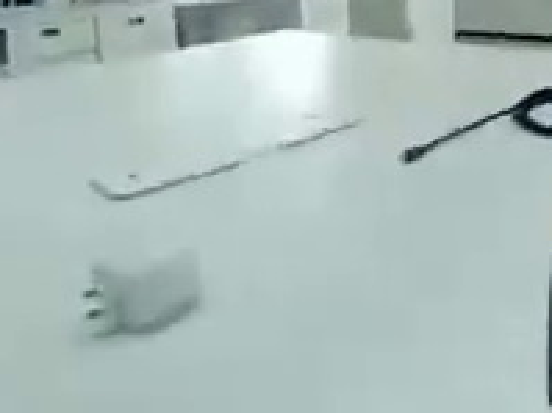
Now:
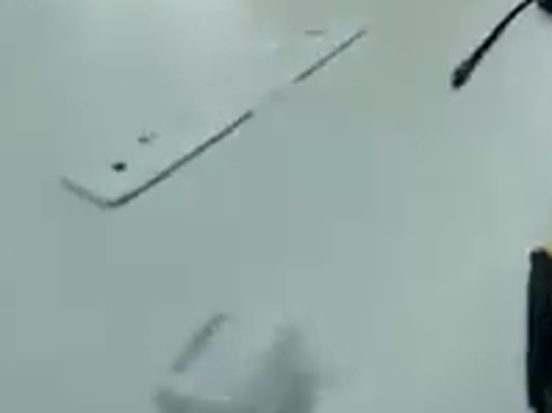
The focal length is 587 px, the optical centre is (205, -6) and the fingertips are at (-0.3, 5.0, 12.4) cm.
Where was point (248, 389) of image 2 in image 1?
[147, 270]
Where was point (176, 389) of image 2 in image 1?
[103, 262]
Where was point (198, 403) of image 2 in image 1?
[110, 273]
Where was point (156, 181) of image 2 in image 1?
[157, 189]
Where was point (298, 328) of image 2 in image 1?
[197, 260]
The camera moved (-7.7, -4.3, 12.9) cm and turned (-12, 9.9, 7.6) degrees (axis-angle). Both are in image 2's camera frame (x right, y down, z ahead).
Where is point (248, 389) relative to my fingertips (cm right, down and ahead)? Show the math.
Match in image 1: (147, 270)
Lens distortion: too large to triangulate
Depth ~ 16.1 cm
Right of the camera ~ 1.4 cm
Down from the camera ~ 13.0 cm
From the fingertips = (right, down, depth) - fingertips = (1.4, 13.0, 16.1) - (-0.3, 5.0, 12.4) = (1.7, 8.0, 3.7) cm
Between the fingers? no
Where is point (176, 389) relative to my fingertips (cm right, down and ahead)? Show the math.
Match in image 1: (103, 262)
Lens distortion: too large to triangulate
Depth ~ 16.2 cm
Right of the camera ~ -1.0 cm
Down from the camera ~ 13.1 cm
From the fingertips = (right, down, depth) - fingertips = (-1.0, 13.1, 16.2) - (-0.3, 5.0, 12.4) = (-0.7, 8.1, 3.8) cm
Between the fingers? no
